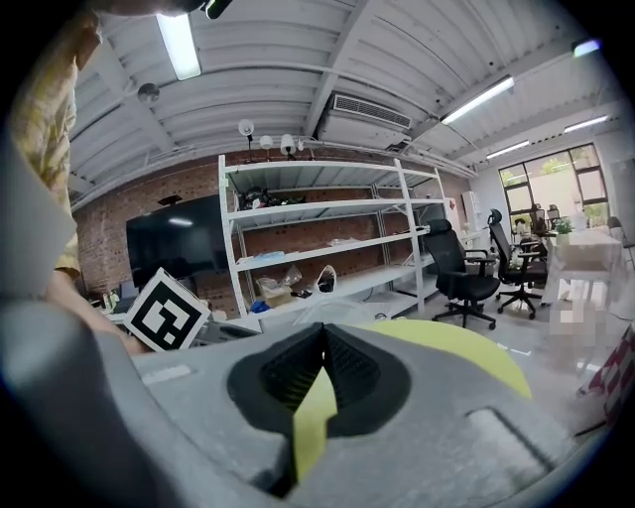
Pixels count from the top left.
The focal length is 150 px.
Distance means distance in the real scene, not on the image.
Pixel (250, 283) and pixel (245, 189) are 1.1 m apart.
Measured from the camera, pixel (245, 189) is 1.6 m away.
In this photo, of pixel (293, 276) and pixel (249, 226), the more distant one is pixel (249, 226).
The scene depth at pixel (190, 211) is 1.1 m.
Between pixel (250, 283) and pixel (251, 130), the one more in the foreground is pixel (251, 130).
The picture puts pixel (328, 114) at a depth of 1.5 m.
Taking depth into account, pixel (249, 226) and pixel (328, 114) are 1.7 m apart.
